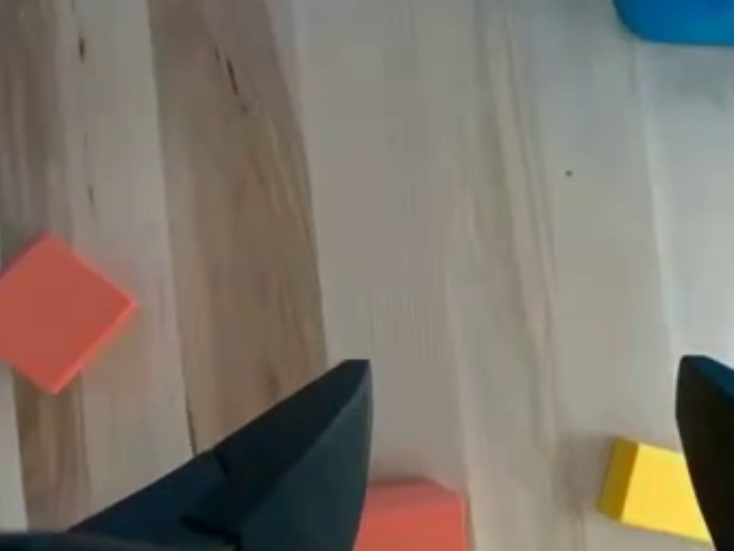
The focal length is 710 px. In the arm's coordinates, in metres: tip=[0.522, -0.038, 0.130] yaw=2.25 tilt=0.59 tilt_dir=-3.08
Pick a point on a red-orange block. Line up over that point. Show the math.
Red-orange block: at (49, 310)
Where the gripper would land: (352, 361)
Gap right in the image: about -0.084 m
Gap up in the image: about 0.014 m
Image right, in the arm's axes = (cos(yaw), sin(yaw)) = (cos(2.25), sin(2.25)) = (-0.628, 0.778)
Image up, in the arm's axes = (-sin(yaw), cos(yaw)) = (-0.778, -0.628)
Move = gap right * image right + gap up * image up = -0.084 * (-0.628, 0.778) + 0.014 * (-0.778, -0.628) = (0.042, -0.074) m
Goal = tip + move = (0.522, -0.038) + (0.042, -0.074) = (0.564, -0.112) m
Distance to move = sqrt(0.042^2 + (-0.074)^2) = 0.085 m
Already lined up (within 0.02 m)? 0.085 >= 0.02, so no
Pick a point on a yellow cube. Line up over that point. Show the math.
Yellow cube: at (650, 501)
Where the gripper would land: (352, 361)
Gap right in the image: about 0.109 m
Gap up in the image: about -0.052 m
Image right, in the arm's axes = (cos(yaw), sin(yaw)) = (cos(2.25), sin(2.25)) = (-0.628, 0.778)
Image up, in the arm's axes = (-sin(yaw), cos(yaw)) = (-0.778, -0.628)
Move = gap right * image right + gap up * image up = 0.109 * (-0.628, 0.778) + (-0.052) * (-0.778, -0.628) = (-0.028, 0.117) m
Goal = tip + move = (0.522, -0.038) + (-0.028, 0.117) = (0.494, 0.079) m
Distance to move = sqrt((-0.028)^2 + 0.117^2) = 0.120 m
Already lined up (within 0.02 m)? 0.120 >= 0.02, so no
